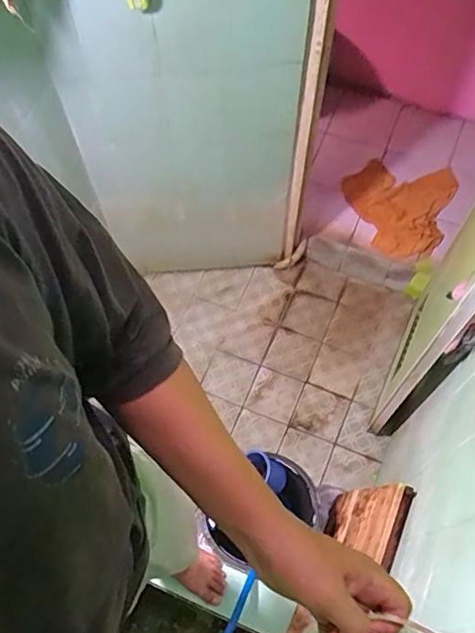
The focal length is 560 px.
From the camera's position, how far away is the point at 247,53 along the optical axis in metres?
1.869

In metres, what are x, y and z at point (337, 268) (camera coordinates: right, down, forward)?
(0.457, -0.190, 2.657)

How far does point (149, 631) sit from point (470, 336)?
55.74 inches

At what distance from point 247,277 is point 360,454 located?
0.970 m

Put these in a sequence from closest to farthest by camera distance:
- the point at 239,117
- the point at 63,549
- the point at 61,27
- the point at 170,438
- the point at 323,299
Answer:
the point at 63,549, the point at 170,438, the point at 61,27, the point at 239,117, the point at 323,299

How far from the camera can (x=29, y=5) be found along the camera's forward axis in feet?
5.413

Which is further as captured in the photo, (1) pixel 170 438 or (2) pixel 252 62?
(2) pixel 252 62

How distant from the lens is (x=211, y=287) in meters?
2.475

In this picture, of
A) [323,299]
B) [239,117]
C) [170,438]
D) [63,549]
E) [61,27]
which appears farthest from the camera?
[323,299]

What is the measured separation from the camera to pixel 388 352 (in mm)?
2452

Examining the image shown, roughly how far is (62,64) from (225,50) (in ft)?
1.647

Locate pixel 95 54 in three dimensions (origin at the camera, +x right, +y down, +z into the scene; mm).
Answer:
(-437, -773, 1846)

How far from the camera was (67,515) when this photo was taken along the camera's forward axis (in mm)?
306

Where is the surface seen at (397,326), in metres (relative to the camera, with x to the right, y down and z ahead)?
(0.705, 0.072, 2.523)

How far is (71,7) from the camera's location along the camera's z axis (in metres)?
1.715

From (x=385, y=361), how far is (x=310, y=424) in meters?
0.440

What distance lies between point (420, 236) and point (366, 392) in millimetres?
814

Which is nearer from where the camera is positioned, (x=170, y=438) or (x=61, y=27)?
(x=170, y=438)

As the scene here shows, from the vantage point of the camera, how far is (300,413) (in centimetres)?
231.6

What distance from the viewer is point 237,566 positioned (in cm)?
128.3

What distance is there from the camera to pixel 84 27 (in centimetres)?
177.8

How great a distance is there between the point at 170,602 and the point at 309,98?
1786 millimetres
